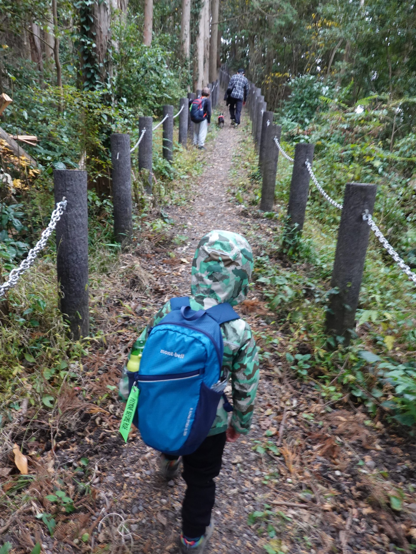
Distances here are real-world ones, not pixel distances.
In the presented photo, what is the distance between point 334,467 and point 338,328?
116 centimetres

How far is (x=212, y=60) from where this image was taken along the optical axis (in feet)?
85.4

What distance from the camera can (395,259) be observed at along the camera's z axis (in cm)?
264

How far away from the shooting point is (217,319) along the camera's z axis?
1.71 meters

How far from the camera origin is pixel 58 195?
9.37 feet

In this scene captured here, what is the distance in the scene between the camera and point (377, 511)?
2.27 meters

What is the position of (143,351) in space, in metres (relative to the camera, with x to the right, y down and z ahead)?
(-0.28, 0.32, 1.68)

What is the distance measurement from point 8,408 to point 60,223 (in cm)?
135

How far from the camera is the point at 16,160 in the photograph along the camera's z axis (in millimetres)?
5023

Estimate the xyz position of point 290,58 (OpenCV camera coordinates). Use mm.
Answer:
(4491, -11895, 21297)

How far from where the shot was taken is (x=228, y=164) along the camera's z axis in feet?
35.1

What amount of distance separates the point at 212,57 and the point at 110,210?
2470 cm

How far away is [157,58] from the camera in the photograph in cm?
849

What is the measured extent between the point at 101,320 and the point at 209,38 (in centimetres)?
2564

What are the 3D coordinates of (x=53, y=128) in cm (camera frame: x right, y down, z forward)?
(-241, -232, 610)

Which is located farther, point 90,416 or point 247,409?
point 90,416

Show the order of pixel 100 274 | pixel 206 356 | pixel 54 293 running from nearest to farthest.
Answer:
pixel 206 356
pixel 54 293
pixel 100 274

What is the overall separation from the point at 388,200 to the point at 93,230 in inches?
177

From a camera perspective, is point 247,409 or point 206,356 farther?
point 247,409

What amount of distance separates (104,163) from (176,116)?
17.6ft

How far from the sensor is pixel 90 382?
10.0 ft

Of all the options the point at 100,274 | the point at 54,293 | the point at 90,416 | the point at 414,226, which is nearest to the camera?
the point at 90,416

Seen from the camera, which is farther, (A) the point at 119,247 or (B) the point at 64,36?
(B) the point at 64,36
